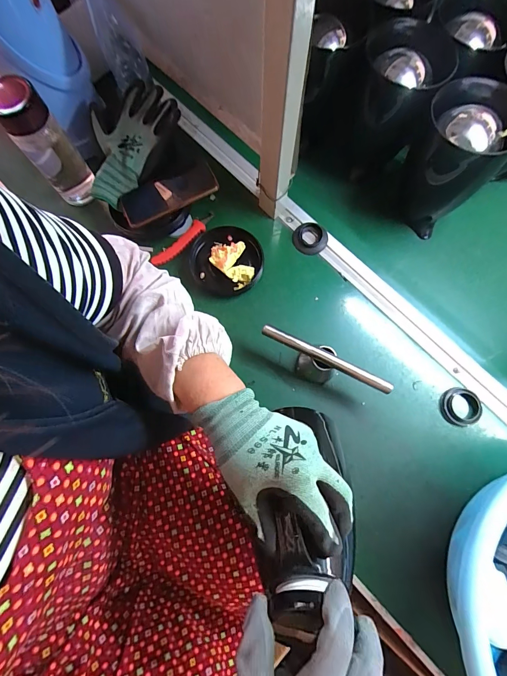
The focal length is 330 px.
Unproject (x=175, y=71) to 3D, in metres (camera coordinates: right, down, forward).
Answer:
(-0.123, -0.421, 0.526)

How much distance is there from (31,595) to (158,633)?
9.91 inches

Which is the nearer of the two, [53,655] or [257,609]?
[257,609]

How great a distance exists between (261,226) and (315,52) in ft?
0.796

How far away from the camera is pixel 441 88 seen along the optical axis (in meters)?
0.434

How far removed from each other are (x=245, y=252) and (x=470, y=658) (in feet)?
1.945

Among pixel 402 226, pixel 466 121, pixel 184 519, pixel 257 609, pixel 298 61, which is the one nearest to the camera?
pixel 257 609

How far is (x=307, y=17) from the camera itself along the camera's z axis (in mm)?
311

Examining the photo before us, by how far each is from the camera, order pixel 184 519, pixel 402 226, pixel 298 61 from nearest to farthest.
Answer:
pixel 298 61 < pixel 184 519 < pixel 402 226

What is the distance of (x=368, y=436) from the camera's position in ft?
1.670

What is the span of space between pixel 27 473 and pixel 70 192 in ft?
1.621

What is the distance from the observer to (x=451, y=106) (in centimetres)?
45.7

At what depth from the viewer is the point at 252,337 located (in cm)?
53.8

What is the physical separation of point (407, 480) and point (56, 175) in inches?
28.44

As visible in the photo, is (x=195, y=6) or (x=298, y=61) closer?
(x=298, y=61)

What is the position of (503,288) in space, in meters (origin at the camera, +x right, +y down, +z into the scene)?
(0.432, -0.086, 0.574)

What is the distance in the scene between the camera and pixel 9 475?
0.713ft

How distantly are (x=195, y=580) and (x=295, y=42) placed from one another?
1.969 feet

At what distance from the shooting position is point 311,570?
290 mm

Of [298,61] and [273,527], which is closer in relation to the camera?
[273,527]

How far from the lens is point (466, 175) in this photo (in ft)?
1.558

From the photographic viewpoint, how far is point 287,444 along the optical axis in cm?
28.5

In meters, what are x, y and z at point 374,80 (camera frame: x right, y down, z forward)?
(0.168, -0.359, 0.464)
